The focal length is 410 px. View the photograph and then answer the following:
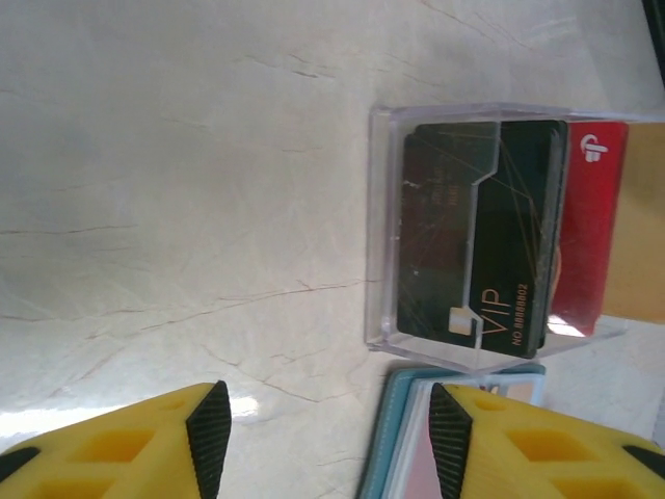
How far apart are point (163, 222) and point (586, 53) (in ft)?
0.913

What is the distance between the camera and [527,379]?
0.269 m

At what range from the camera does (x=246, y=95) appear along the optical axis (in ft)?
0.440

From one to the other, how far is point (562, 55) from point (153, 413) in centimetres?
28.1

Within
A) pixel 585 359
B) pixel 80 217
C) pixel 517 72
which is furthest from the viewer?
pixel 585 359

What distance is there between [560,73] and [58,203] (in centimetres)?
26.9

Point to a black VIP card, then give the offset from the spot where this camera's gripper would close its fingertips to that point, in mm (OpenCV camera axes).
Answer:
(468, 239), offset (54, -39, 64)

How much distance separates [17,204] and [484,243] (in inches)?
5.84

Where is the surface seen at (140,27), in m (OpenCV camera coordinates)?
(-0.052, -0.063, 0.113)

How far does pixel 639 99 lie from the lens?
1.037 feet

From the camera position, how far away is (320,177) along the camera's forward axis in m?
0.157

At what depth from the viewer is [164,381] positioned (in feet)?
0.442

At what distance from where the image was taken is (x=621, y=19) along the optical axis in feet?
0.904

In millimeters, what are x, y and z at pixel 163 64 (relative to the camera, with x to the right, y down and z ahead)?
(-48, -54, 118)

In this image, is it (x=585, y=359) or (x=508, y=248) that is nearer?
(x=508, y=248)

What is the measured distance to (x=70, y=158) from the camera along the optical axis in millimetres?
109

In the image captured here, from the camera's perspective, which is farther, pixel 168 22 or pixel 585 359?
pixel 585 359

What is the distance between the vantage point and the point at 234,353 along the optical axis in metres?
0.148
